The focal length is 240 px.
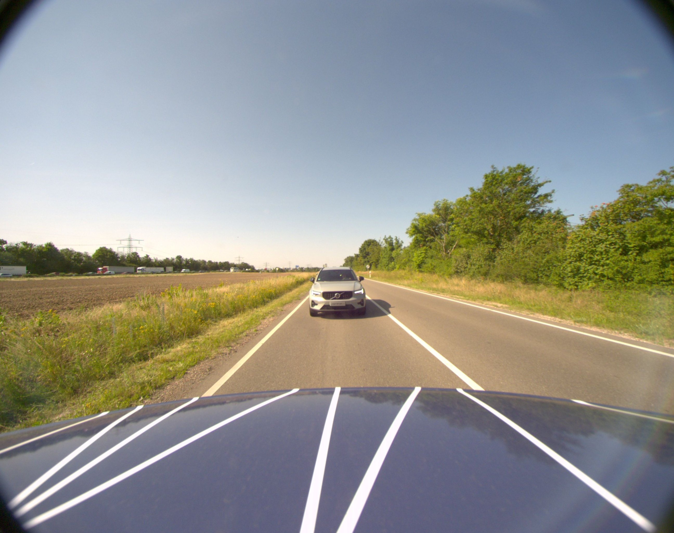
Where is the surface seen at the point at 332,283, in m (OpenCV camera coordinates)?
(-0.24, 0.58, 9.69)

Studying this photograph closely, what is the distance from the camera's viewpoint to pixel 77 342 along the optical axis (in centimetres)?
455

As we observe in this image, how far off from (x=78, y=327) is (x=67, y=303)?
7.78 metres

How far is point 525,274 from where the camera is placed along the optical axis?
36.4ft

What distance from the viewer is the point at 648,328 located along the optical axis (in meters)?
5.89

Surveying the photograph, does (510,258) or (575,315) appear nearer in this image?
(575,315)

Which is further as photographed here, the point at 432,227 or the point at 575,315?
the point at 432,227

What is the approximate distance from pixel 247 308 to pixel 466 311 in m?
8.95

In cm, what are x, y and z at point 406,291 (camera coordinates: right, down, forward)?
(469, 152, 1620)

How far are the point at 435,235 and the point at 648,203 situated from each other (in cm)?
1619

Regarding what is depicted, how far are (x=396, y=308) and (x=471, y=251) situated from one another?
11374 mm

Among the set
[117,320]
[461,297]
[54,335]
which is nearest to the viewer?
[54,335]

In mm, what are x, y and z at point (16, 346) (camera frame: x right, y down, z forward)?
(-5216, 1249, 3834)

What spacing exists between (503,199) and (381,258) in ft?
109

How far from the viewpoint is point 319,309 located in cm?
707

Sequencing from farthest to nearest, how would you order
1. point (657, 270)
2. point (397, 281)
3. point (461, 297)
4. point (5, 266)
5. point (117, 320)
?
point (5, 266) → point (397, 281) → point (461, 297) → point (657, 270) → point (117, 320)

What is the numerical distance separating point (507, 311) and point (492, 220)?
10476 mm

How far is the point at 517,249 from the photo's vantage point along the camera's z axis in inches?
525

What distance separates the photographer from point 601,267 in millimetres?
8201

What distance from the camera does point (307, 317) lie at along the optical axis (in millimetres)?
8354

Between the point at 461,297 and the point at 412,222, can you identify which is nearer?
the point at 461,297

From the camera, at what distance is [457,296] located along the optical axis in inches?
516

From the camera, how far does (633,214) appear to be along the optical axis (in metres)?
7.92
